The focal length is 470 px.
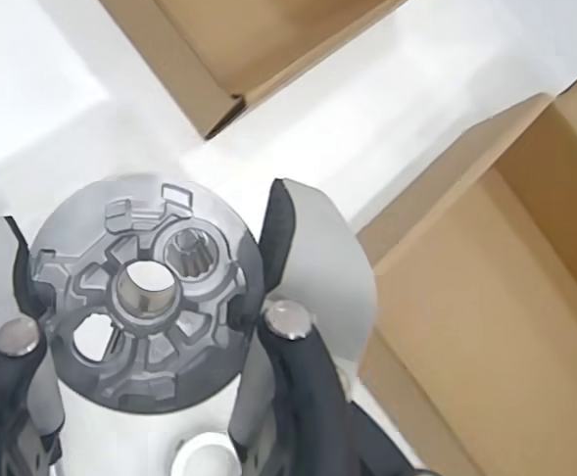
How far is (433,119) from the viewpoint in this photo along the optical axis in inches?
15.63

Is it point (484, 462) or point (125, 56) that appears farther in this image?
point (484, 462)

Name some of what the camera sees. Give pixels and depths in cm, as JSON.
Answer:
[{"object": "round grey metal hub", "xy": [140, 318], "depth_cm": 9.9}]

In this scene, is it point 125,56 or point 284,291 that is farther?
point 125,56

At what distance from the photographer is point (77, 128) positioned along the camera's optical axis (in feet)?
0.898

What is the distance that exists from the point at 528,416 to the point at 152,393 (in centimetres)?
37.3

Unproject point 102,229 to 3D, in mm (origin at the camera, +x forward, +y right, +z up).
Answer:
(101, -42, 0)

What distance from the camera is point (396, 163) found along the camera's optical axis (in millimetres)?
376

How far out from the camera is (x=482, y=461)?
37.8 cm

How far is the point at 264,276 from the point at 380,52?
323 mm

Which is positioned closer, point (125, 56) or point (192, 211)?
point (192, 211)

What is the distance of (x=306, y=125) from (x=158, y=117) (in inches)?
4.28

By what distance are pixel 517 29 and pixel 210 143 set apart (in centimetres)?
31.7

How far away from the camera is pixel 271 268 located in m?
0.105

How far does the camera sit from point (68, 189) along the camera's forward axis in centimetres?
26.9

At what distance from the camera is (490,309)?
15.49 inches

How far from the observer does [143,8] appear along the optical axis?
24.9 cm

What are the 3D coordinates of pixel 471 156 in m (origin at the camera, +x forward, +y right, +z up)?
(0.337, 0.117, 0.052)
